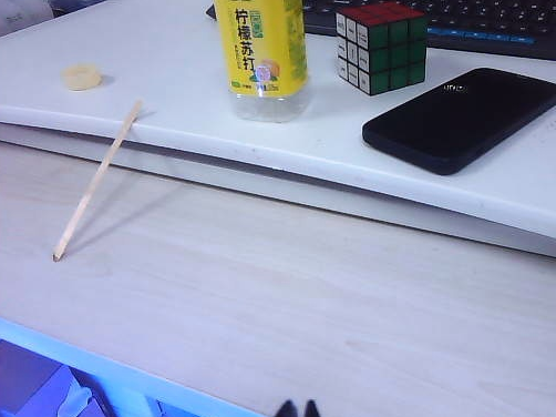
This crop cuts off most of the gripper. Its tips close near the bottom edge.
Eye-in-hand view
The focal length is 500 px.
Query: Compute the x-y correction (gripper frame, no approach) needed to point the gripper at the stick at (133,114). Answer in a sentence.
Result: In the gripper's own frame, pointing the fingers straight at the stick at (133,114) calls for a shift of 17.4 cm to the left and 6.9 cm down.
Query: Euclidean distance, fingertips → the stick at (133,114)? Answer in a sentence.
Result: The stick at (133,114) sits 37.5 cm from the gripper's fingertips.
